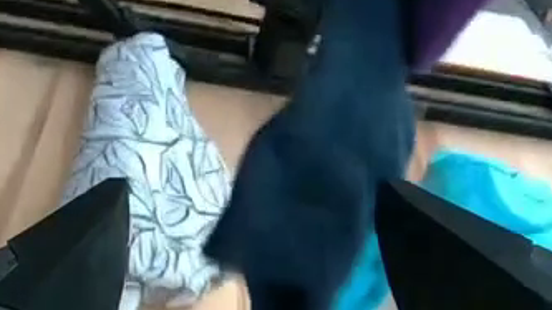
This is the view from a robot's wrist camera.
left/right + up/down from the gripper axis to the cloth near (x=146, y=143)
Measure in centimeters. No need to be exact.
5 cm left, then 12 cm down
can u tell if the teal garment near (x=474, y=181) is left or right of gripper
right
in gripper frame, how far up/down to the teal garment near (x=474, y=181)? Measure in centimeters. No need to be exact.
15 cm down
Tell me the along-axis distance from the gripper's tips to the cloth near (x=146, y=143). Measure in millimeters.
304 mm
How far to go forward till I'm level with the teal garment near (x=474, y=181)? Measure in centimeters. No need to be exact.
28 cm
